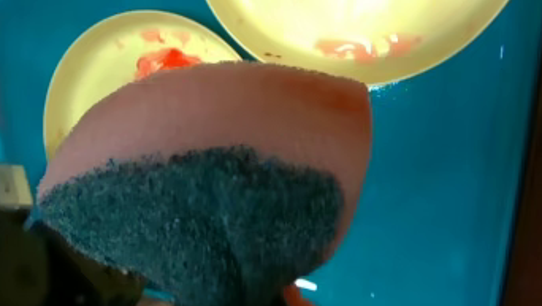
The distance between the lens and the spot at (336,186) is 0.080 metres.
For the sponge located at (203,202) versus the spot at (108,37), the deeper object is the spot at (108,37).
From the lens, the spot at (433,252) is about 0.322 metres away.
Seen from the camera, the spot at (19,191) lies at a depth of 0.316 metres.
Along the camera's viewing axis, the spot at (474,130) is 0.297 metres out.
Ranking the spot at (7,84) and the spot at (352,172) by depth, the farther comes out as the spot at (7,84).
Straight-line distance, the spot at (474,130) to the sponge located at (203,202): 0.255 metres.
